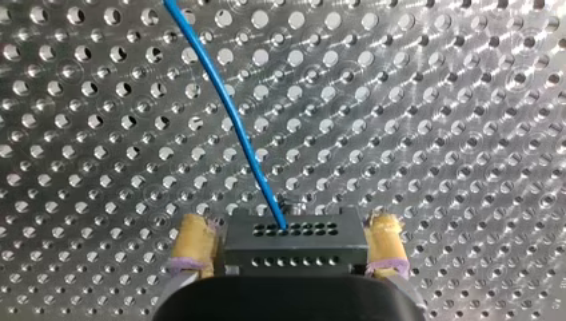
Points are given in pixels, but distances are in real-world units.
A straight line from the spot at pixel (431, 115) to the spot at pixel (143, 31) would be 17.6 centimeters long.
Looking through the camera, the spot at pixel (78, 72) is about 23.2 centimeters away.
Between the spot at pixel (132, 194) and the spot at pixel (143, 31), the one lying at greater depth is the spot at pixel (132, 194).
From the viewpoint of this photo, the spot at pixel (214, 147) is 25.3 centimeters away.
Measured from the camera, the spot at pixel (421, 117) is 24.8 centimeters away.
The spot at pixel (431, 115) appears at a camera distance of 24.8 centimeters.
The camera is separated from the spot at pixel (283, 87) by 23.8 centimeters.
